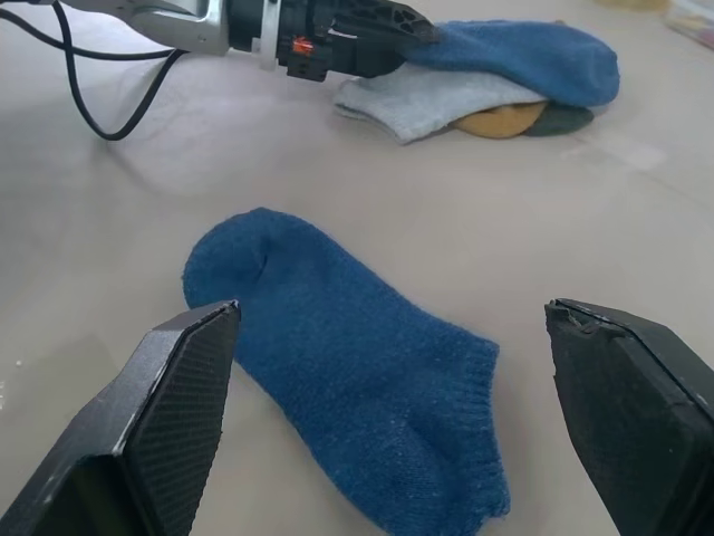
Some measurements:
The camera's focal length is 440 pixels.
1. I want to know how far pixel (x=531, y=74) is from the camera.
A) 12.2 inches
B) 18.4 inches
A
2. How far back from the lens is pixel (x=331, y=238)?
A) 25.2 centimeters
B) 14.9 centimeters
A
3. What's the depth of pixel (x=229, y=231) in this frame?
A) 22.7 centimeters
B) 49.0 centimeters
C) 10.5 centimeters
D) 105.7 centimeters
A
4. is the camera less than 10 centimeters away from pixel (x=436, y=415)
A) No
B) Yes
A
